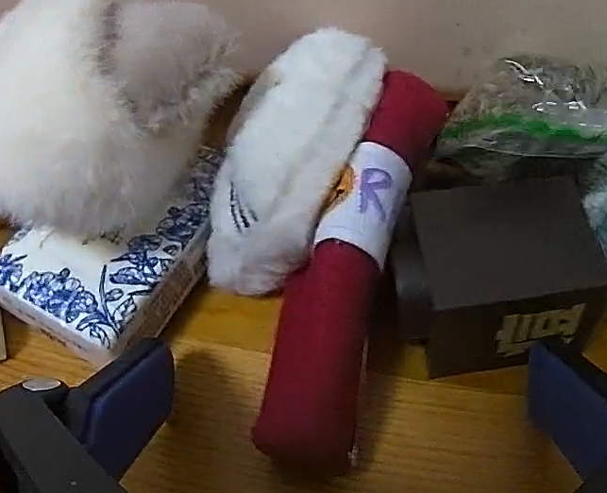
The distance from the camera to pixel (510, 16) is 178 millimeters.
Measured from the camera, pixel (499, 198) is 157 millimeters away.
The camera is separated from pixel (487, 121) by 162 millimeters.
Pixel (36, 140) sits 138 millimeters from the camera.
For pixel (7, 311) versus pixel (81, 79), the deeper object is pixel (7, 311).
